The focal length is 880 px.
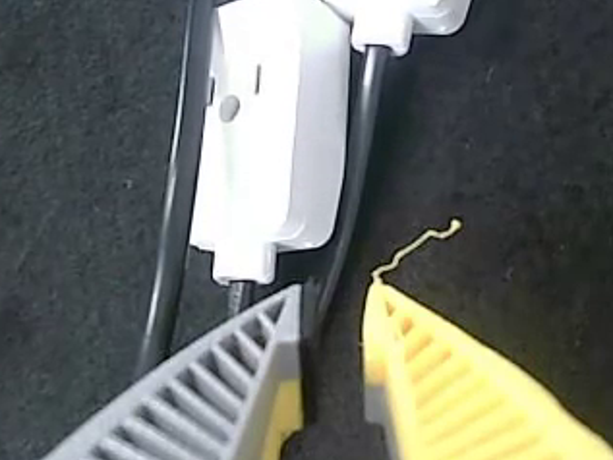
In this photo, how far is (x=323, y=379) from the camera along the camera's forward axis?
166 millimetres

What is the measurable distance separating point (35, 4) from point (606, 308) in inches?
5.95

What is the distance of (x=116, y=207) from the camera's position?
0.632 ft

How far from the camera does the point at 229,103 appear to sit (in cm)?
16.3

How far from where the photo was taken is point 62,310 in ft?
0.63

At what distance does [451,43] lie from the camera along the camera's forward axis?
0.17 metres

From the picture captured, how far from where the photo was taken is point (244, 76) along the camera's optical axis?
6.42 inches

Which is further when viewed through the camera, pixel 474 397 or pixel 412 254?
pixel 412 254

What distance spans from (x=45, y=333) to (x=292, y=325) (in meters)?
0.09

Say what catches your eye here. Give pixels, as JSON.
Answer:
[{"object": "black cord", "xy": [368, 130]}]

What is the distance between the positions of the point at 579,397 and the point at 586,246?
0.03 m

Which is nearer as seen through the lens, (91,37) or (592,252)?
(592,252)

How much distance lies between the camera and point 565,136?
0.16m

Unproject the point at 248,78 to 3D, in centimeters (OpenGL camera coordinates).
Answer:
(-1.1, 2.8, -16.3)

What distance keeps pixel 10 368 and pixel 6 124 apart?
5.7cm

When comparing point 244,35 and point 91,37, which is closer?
point 244,35

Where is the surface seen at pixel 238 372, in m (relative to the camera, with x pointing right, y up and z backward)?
(-0.008, -0.018, -0.111)

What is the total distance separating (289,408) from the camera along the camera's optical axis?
0.12m
